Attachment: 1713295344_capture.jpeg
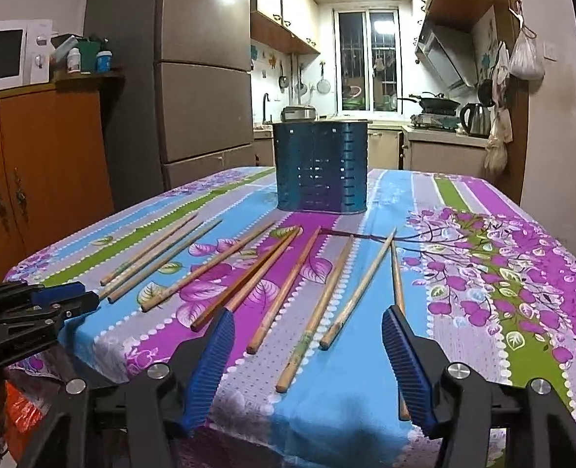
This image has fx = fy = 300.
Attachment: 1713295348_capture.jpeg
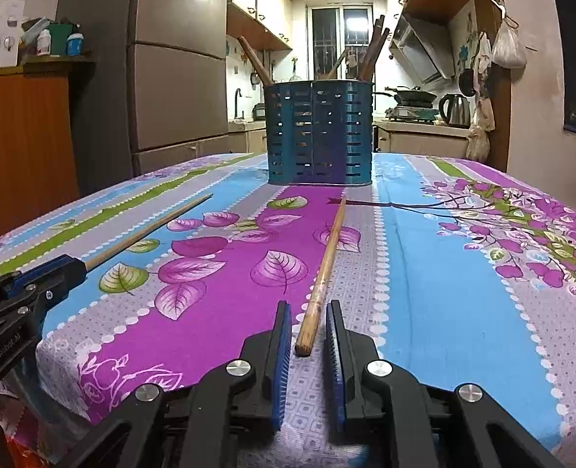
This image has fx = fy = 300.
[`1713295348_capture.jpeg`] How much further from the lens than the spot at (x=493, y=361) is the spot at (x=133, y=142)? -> ~71.3 cm.
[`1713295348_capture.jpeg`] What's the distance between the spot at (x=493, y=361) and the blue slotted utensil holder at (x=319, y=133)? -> ~33.7 cm.
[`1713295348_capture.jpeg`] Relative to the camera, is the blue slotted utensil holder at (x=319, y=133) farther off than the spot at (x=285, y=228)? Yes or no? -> Yes.
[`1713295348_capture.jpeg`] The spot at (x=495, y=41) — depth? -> ~91.6 cm.
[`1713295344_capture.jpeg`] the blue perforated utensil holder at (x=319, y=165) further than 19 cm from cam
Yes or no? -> Yes.
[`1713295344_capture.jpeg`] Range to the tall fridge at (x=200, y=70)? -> ~96.3 cm.
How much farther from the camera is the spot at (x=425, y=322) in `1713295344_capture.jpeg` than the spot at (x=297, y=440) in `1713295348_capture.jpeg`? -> 12.7 cm.
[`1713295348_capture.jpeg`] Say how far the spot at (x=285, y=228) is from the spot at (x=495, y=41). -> ~143.8 cm.
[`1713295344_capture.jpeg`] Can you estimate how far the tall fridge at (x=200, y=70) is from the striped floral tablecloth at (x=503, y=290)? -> ~111.9 cm.
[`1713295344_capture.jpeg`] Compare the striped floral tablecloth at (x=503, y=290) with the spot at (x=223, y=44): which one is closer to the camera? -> The striped floral tablecloth at (x=503, y=290).
